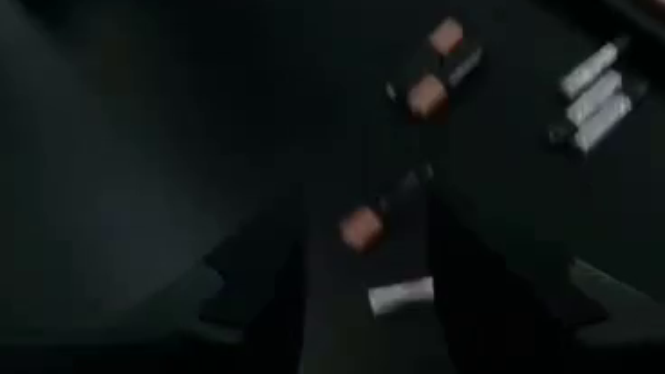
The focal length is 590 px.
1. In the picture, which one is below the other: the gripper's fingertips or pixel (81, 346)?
pixel (81, 346)
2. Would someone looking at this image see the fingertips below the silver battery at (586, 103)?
yes
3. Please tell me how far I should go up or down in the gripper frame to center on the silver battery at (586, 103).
down: 1.5in
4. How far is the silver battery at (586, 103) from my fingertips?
7.9in
